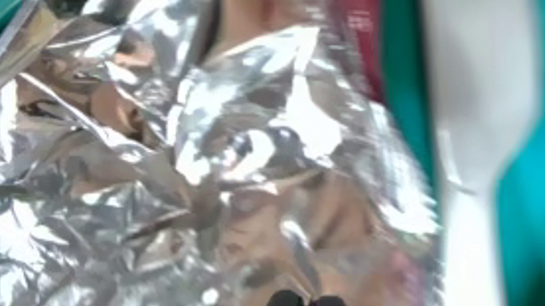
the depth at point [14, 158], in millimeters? 120mm
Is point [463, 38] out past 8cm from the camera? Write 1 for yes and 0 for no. 1
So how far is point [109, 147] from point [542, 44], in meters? 0.085m
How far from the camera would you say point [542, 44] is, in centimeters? 12.3cm
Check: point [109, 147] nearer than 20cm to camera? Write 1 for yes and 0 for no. 1
